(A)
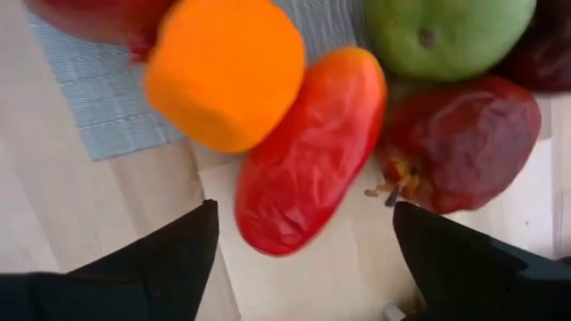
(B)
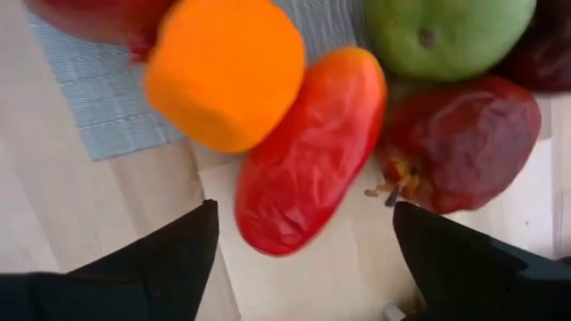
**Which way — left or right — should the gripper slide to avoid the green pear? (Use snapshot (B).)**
Left

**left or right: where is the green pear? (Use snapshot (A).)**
Right

